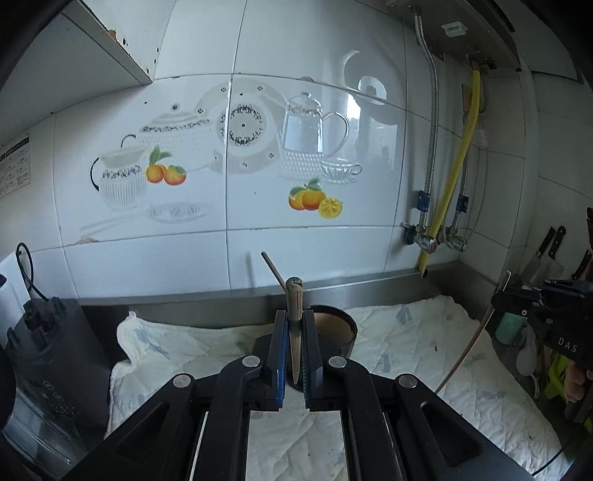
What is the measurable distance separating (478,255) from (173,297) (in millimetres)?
776

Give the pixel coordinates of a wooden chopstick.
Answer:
[295,296]

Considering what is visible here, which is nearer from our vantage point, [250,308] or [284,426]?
[284,426]

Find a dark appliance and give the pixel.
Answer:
[45, 352]

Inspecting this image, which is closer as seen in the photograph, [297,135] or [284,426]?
[284,426]

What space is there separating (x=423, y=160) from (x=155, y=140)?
50.9cm

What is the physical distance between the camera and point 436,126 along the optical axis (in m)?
0.332

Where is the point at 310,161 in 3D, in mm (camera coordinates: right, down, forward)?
(22, -155, 347)

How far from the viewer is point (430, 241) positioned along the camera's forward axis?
40.8 cm

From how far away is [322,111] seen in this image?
0.315 metres

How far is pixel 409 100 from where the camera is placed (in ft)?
1.131

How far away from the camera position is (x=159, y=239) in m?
0.317

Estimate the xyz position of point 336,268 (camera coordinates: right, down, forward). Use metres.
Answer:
(0.079, 0.023, 0.451)

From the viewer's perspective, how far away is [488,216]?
473mm

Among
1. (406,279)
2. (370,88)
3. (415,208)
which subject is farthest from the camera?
(406,279)

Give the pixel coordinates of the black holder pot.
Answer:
(335, 328)

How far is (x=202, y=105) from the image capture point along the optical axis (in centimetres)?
25.8

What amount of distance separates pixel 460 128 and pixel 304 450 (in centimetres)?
75.4

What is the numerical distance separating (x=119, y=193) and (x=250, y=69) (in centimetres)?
27.7

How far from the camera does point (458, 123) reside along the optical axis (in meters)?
0.401

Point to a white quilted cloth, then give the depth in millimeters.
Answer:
[408,340], 435 millimeters
